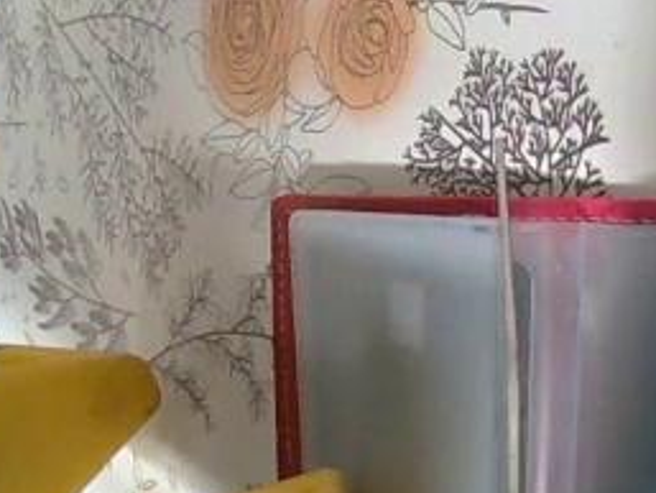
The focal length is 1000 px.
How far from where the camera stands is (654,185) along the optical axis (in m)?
0.14

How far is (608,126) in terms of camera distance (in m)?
0.14

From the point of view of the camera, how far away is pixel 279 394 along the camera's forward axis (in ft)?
0.66

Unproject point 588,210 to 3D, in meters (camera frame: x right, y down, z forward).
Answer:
(0.038, -0.005, 0.144)

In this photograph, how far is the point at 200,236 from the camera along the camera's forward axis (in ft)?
0.80

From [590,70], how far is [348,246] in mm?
57

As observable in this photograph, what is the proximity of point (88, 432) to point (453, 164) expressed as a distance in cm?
12.2

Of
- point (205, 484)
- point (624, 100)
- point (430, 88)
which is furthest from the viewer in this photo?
point (205, 484)

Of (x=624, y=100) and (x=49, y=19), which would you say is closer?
(x=624, y=100)

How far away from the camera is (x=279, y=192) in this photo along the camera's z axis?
21.5cm

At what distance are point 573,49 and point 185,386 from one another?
0.14m

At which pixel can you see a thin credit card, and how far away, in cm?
[509,438], 15.1 cm

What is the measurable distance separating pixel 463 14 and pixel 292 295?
63 mm

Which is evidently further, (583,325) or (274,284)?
(274,284)

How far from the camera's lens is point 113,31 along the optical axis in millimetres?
279

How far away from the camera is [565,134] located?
151 mm

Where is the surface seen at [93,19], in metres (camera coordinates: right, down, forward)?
(-0.061, -0.060, 0.290)

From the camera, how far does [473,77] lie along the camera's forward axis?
0.549ft
